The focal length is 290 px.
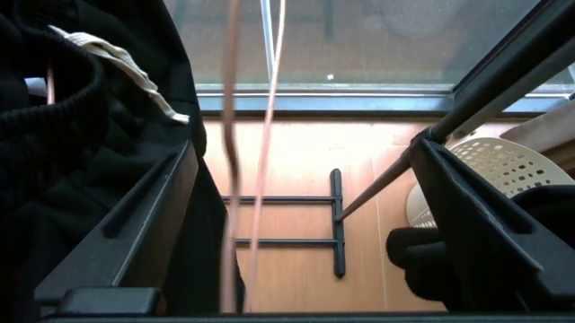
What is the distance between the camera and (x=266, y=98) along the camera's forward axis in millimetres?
1296

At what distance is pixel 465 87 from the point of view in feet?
3.759

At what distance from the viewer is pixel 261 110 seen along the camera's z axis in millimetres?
1280

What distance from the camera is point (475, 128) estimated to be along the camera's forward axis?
1171mm

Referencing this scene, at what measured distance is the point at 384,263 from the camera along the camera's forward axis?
1.077 meters

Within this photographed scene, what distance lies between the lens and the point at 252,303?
3.390 ft
